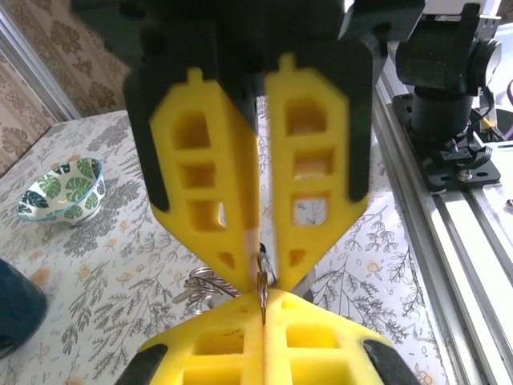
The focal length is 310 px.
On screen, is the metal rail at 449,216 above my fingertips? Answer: yes
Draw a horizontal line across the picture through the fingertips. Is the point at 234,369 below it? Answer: yes
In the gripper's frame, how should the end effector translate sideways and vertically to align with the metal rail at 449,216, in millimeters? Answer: right by 189 and down by 86
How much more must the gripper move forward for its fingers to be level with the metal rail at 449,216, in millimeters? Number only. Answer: 202
